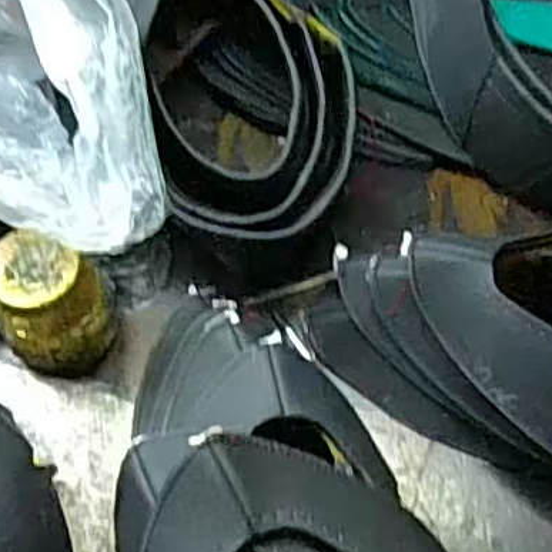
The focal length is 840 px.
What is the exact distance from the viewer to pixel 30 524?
39.4 cm

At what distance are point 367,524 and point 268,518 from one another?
54mm

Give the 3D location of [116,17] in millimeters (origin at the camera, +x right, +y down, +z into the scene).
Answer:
(-98, -158, 509)

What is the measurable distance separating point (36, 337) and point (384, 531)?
0.767 ft

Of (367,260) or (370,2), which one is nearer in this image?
(367,260)

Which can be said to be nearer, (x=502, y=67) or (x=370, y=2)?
(x=502, y=67)

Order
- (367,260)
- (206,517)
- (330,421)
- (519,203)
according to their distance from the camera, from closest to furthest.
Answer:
(206,517), (330,421), (367,260), (519,203)

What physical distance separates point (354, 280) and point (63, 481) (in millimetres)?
212

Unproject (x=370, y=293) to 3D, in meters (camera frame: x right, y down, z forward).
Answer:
(0.058, 0.010, 0.512)

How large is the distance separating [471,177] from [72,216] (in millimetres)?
294

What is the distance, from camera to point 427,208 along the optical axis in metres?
0.607

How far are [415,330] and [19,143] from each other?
0.259 metres

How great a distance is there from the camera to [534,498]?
1.632ft

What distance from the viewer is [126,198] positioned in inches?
19.30

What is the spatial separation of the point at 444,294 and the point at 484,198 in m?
0.153

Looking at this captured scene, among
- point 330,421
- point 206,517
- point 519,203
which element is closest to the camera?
point 206,517

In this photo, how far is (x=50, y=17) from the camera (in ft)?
1.590

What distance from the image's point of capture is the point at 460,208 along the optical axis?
23.71 inches

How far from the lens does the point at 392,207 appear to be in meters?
0.610

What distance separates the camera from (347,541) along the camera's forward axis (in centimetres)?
38.7

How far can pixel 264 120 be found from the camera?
2.110 feet

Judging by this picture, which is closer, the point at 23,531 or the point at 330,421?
the point at 23,531

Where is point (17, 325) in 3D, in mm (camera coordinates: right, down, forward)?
(-155, 30, 502)
